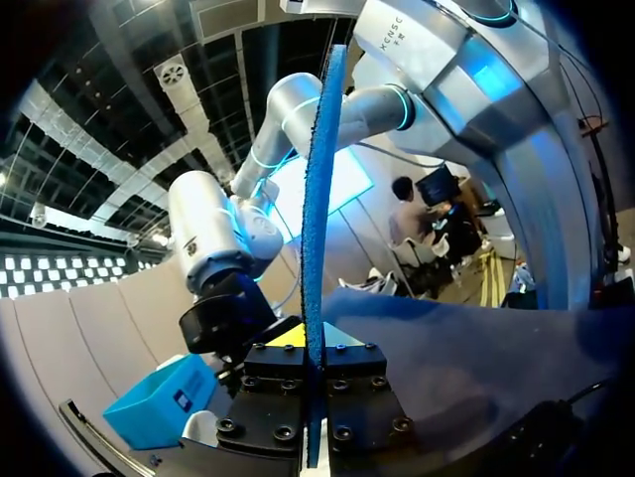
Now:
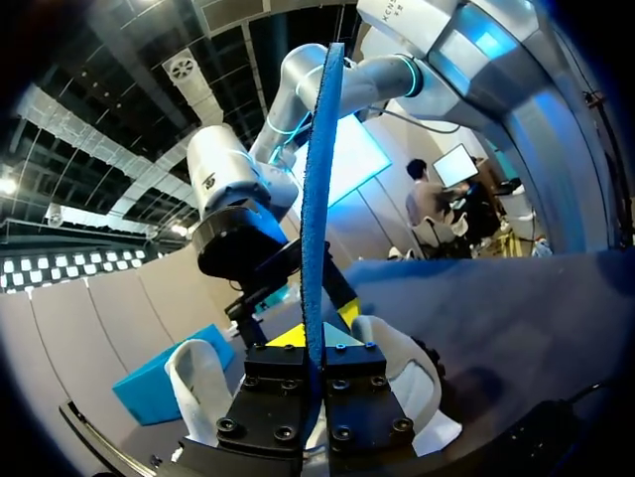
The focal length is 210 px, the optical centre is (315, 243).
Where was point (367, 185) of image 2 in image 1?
[349, 206]
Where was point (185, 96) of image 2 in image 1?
[173, 104]
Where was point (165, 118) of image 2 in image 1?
[152, 124]
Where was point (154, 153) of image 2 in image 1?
[139, 159]
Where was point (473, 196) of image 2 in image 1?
[455, 216]
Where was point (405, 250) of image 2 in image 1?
[385, 272]
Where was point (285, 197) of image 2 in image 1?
[268, 250]
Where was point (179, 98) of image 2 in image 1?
[167, 105]
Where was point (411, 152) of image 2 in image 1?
[394, 171]
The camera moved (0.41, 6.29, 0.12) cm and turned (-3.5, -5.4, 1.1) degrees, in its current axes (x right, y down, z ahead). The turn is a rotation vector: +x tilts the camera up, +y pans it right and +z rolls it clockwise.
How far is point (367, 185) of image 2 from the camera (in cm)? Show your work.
In image 1: (349, 206)
Lens distortion: small
With the camera's turn undone = (349, 206) rotated by (3.5, 5.4, -1.1) degrees = (369, 191)
Parallax in y = 191 - 185 = 6 px, too small to triangulate
Depth by eye ~ 194.9 cm
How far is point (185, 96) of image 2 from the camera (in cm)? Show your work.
In image 1: (173, 104)
Lens distortion: too large to triangulate
Depth by eye ~ 270.4 cm
